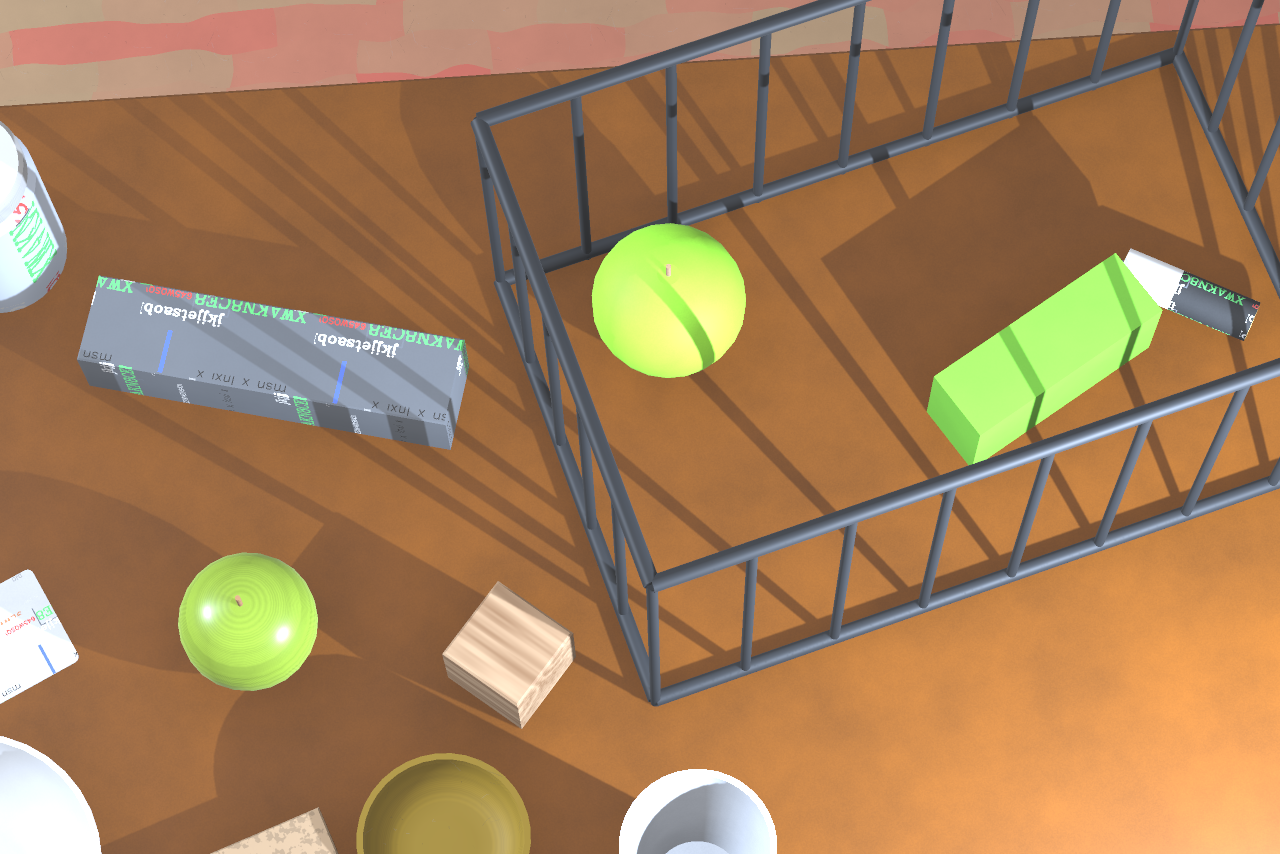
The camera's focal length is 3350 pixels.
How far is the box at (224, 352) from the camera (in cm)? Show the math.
True size ≈ 18.8 cm
Endpoints: (85, 328), (462, 395)
Size in pixels = sqrt((462 - 85)^2 + (395 - 328)^2) = 383 px
Distance from the camera = focal length * true size / size in pixels = 3350 * 18.8 / 383 = 164.4 cm
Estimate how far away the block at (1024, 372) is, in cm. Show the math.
True size ≈ 12.1 cm
Endpoints: (941, 430), (1145, 290)
Size in pixels = sqrt((1145 - 941)^2 + (430 - 290)^2) = 247 px
Distance from the camera = focal length * true size / size in pixels = 3350 * 12.1 / 247 = 164.1 cm
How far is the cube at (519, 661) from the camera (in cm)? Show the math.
True size ≈ 5.3 cm
Endpoints: (466, 622), (552, 686)
Size in pixels = sqrt((552 - 466)^2 + (686 - 622)^2) = 107 px
Distance from the camera = focal length * true size / size in pixels = 3350 * 5.3 / 107 = 165.9 cm
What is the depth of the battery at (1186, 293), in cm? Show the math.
True size ≈ 6.5 cm
Endpoints: (1130, 270), (1252, 322)
Size in pixels = sqrt((1252 - 1130)^2 + (322 - 270)^2) = 133 px
Distance from the camera = focal length * true size / size in pixels = 3350 * 6.5 / 133 = 163.7 cm
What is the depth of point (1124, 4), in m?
2.753
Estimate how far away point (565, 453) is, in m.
1.649
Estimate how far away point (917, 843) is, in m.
1.592
